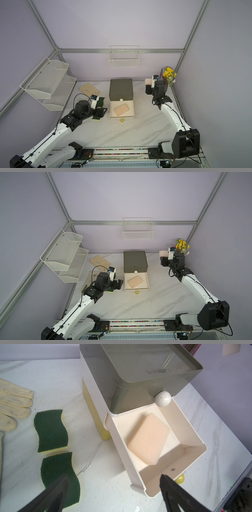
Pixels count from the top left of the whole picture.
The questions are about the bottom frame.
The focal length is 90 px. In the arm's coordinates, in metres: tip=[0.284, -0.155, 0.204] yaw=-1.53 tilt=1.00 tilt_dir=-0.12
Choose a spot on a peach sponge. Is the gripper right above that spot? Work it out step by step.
Peach sponge: at (149, 440)
Going straight down, the gripper lands at: (99, 482)
Gap right in the picture ≈ 0.107 m
Gap up in the picture ≈ 0.084 m
Picture right, in the arm's axes = (cos(yaw), sin(yaw)) = (cos(-1.53), sin(-1.53)) = (0.041, -0.999)
Picture up, in the arm's axes = (-sin(yaw), cos(yaw)) = (0.999, 0.041)
Move = gap right · picture right + gap up · picture up = 0.107 · (0.041, -0.999) + 0.084 · (0.999, 0.041) = (0.088, -0.103) m
Target = tip + move = (0.284, -0.155) + (0.088, -0.103) = (0.372, -0.258) m
Length of the move = √(0.088² + (-0.103)²) = 0.135 m
Lined up (within 0.02 m)? 0.135 ≥ 0.02, so no
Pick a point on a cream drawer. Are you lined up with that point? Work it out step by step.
Cream drawer: at (194, 454)
Going straight down, the gripper lands at: (99, 482)
Gap right in the picture ≈ 0.223 m
Gap up in the picture ≈ 0.055 m
Picture right, in the arm's axes = (cos(yaw), sin(yaw)) = (cos(-1.53), sin(-1.53)) = (0.041, -0.999)
Picture up, in the arm's axes = (-sin(yaw), cos(yaw)) = (0.999, 0.041)
Move = gap right · picture right + gap up · picture up = 0.223 · (0.041, -0.999) + 0.055 · (0.999, 0.041) = (0.064, -0.221) m
Target = tip + move = (0.284, -0.155) + (0.064, -0.221) = (0.348, -0.376) m
Length of the move = √(0.064² + (-0.221)²) = 0.230 m
Lined up (within 0.02 m)? 0.230 ≥ 0.02, so no
